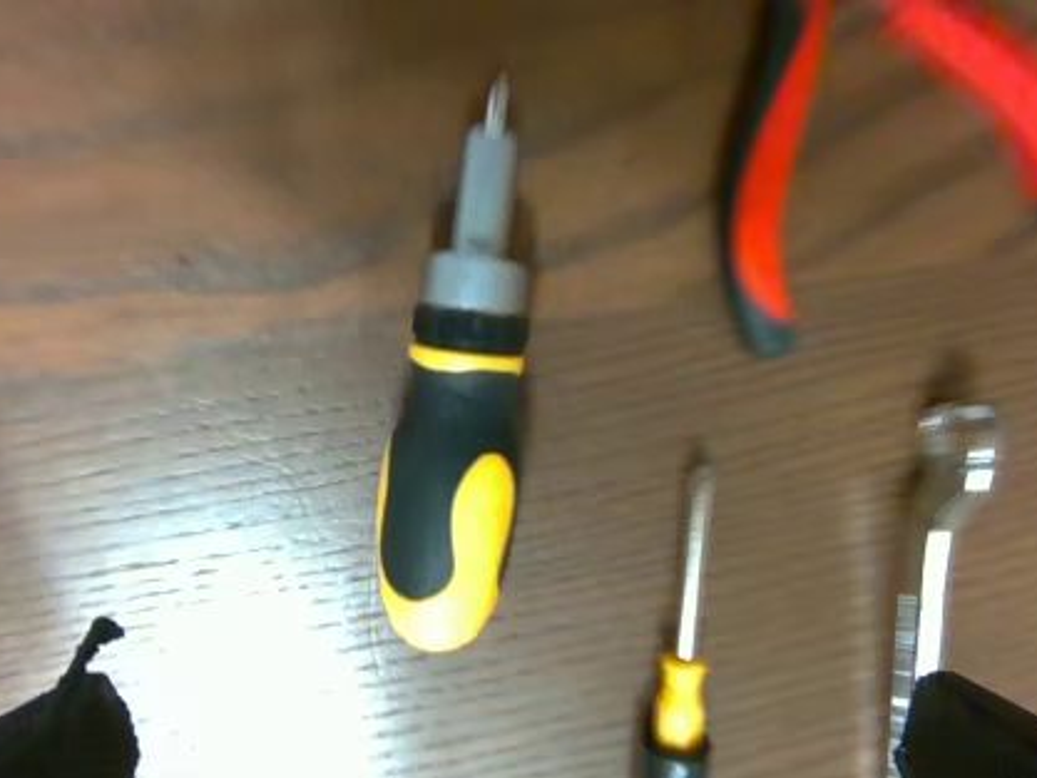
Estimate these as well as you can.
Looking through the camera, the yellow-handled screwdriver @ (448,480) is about 6 inches away.
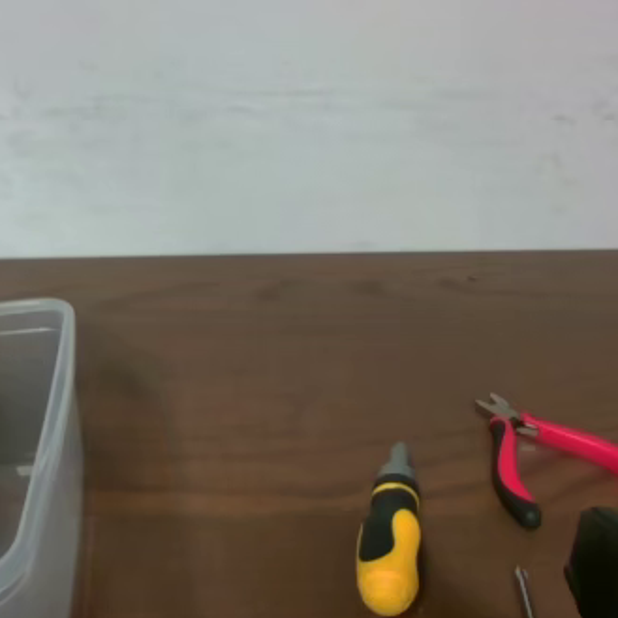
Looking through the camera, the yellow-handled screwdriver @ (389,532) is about 11 inches away.
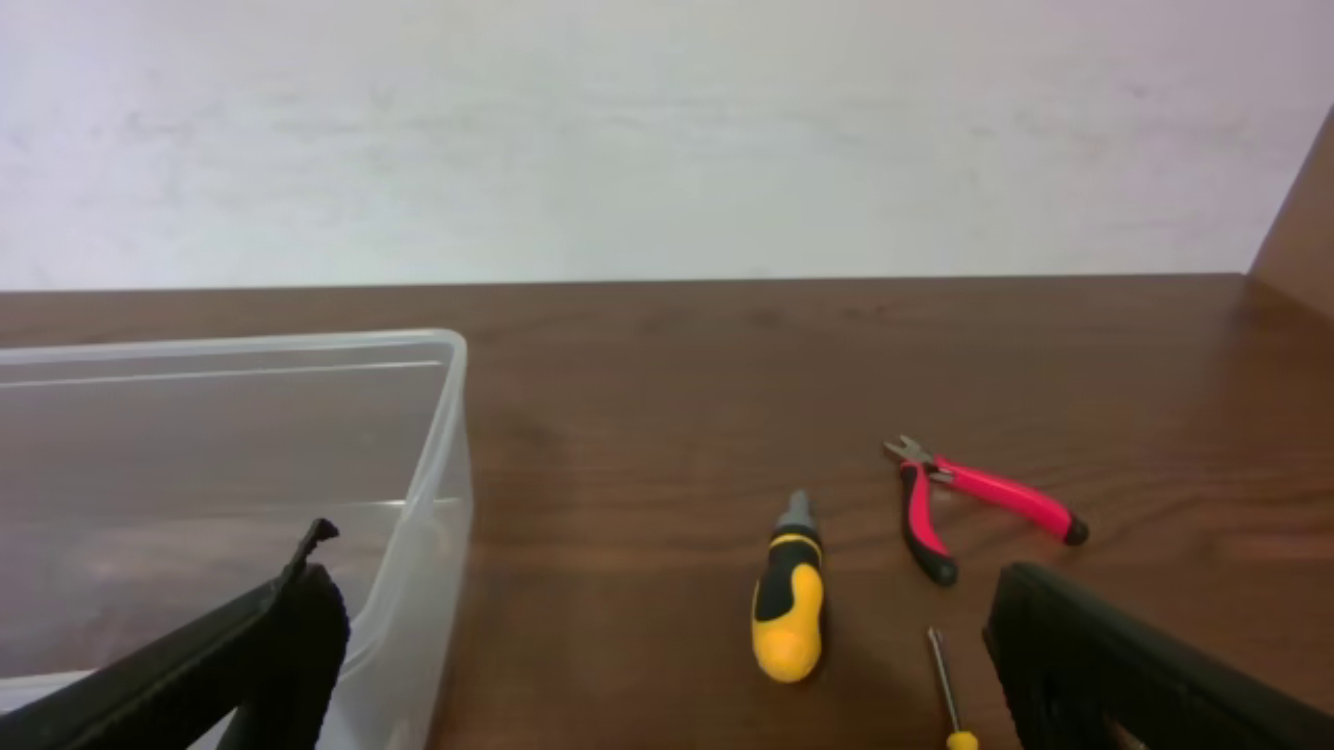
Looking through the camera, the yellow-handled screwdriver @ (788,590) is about 11 inches away.
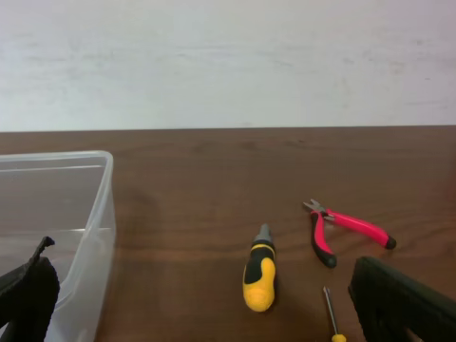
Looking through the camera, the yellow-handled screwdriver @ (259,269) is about 11 inches away.
